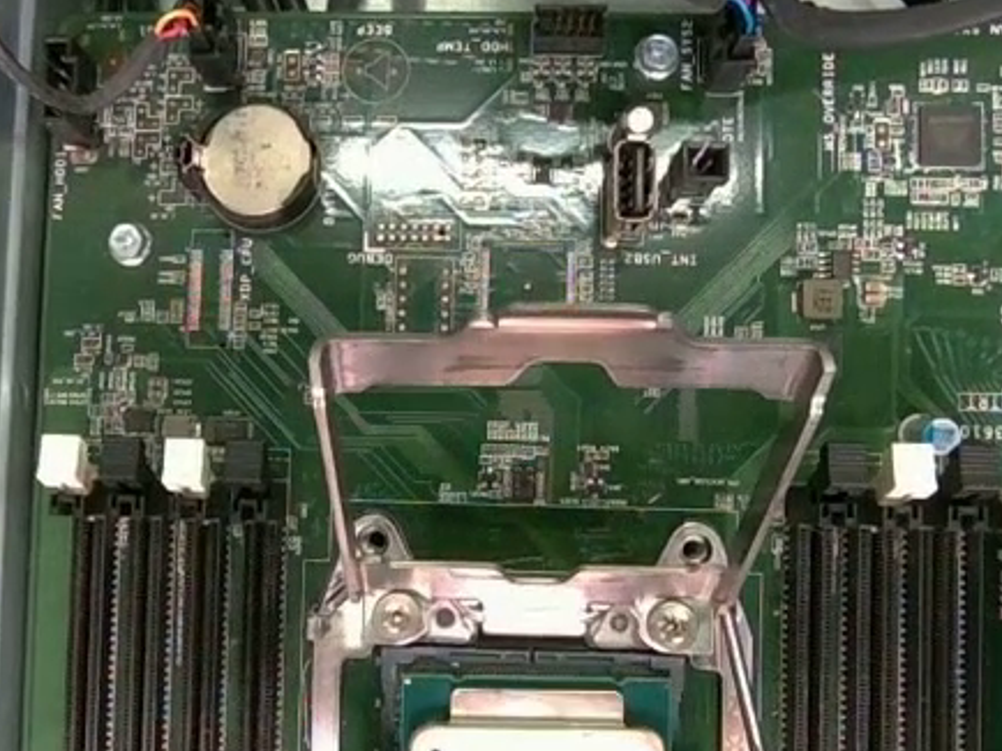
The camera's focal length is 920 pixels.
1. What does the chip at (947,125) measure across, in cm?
1.1 centimeters
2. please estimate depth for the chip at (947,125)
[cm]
16.0 centimeters
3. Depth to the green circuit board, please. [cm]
16.0 centimeters
